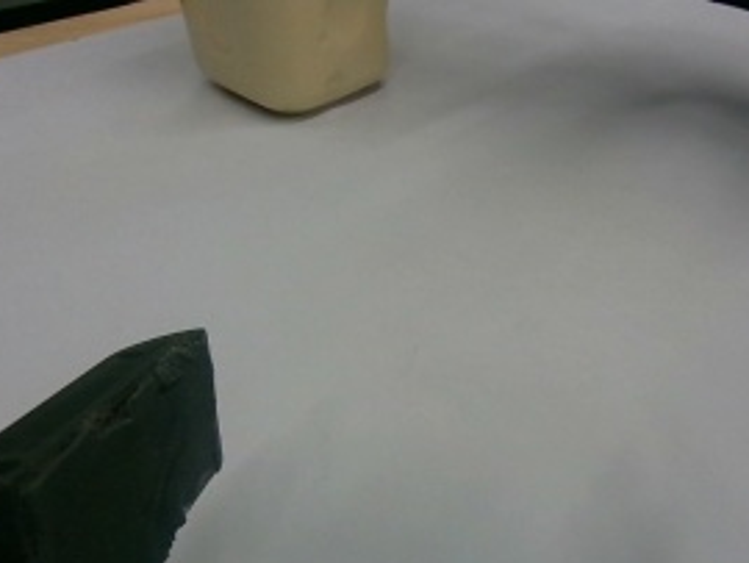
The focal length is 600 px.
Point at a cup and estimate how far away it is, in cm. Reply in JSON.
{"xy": [284, 56], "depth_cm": 27.9}
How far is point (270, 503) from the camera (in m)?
0.16
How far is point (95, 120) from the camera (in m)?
0.29
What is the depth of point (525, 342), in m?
0.21
